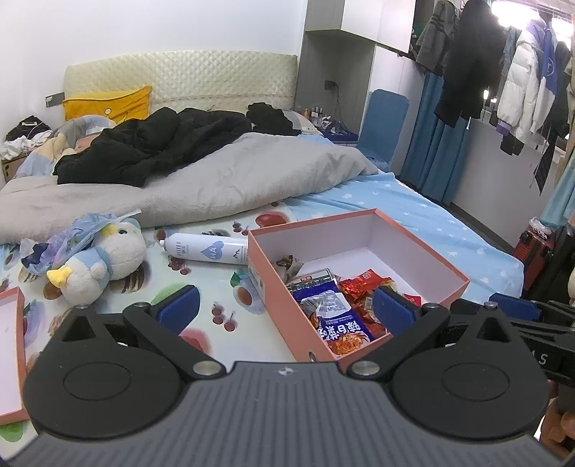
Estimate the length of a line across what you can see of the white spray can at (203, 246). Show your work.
True span ≈ 5.8 cm
Edge pixels: (202, 261), (204, 235)
Apparent span = √((204 - 202)² + (261 - 235)²) = 26 px
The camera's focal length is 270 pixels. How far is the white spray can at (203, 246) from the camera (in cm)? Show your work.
Depth = focal length × true span / apparent span = 270 × 5.8 / 26 = 60.2 cm
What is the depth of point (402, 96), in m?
1.655
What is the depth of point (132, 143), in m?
0.777
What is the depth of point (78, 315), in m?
0.071
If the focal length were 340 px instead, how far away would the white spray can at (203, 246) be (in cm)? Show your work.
Depth = focal length × true span / apparent span = 340 × 5.8 / 26 = 75.8 cm
